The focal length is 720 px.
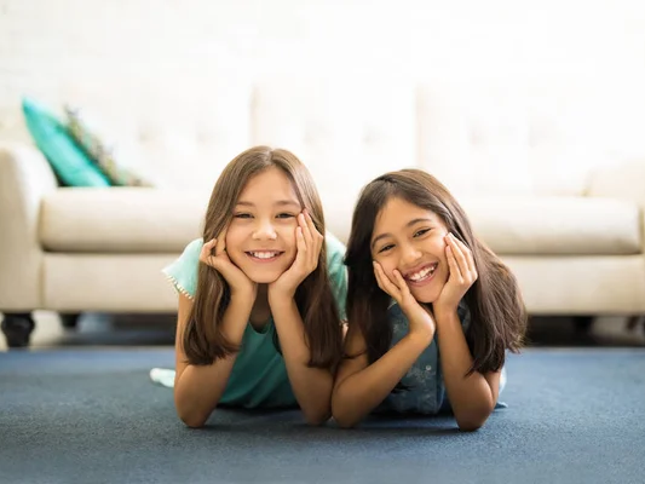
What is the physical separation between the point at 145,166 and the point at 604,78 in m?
2.03

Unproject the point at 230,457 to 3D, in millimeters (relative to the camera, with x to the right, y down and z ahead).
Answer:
(-128, 300, 1002)

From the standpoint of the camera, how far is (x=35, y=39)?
3.24 metres

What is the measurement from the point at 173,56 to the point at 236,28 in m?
0.31

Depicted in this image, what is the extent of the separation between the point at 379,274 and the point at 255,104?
1.92 m

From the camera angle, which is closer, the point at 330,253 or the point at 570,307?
the point at 330,253

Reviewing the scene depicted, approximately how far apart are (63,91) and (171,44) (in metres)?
0.58

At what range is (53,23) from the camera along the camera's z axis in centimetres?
324

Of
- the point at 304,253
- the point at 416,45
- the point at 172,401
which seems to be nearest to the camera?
the point at 304,253

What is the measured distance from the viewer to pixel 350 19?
3.23 m

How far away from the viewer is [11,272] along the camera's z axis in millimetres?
2202

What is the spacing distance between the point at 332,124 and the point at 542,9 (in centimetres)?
116

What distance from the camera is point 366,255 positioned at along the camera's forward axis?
48.9 inches

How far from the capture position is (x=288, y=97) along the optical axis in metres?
2.90

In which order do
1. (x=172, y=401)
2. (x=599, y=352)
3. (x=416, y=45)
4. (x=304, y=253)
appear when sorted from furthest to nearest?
(x=416, y=45)
(x=599, y=352)
(x=172, y=401)
(x=304, y=253)

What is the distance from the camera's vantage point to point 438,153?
9.31 feet

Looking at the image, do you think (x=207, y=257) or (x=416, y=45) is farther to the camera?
(x=416, y=45)

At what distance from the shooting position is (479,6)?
10.6 ft

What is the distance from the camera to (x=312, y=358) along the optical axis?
3.82 ft

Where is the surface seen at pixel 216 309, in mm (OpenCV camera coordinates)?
(-170, 107, 1150)

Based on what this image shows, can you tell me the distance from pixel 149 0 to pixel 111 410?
238 centimetres

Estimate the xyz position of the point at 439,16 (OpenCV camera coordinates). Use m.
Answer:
(0.53, -1.01, 3.22)

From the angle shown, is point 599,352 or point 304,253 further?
point 599,352
